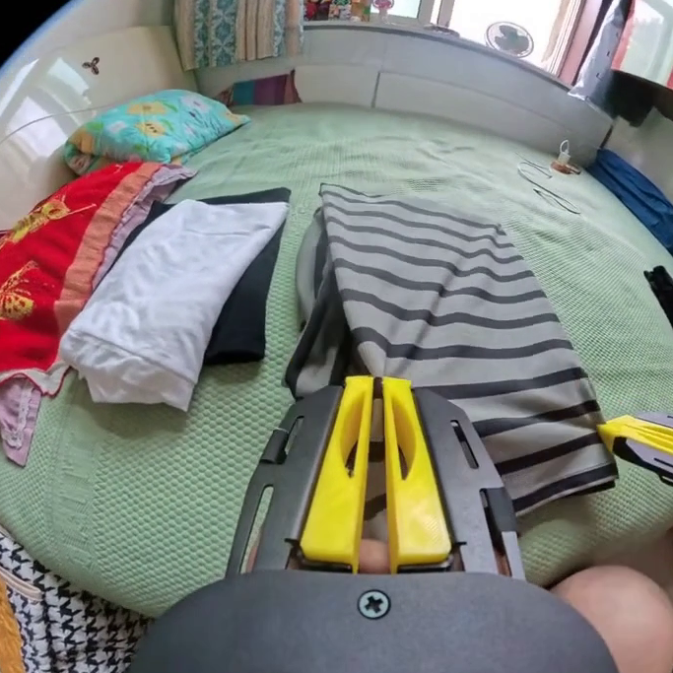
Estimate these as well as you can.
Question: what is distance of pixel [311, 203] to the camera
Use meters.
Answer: 0.534 meters

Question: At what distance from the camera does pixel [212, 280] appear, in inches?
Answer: 12.9 inches

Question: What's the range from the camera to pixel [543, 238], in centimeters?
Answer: 50.9 centimeters

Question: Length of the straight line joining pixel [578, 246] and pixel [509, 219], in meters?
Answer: 0.211 meters

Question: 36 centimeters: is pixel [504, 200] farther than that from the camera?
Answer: yes

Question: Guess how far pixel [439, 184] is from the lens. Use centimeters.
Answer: 61.9 centimeters

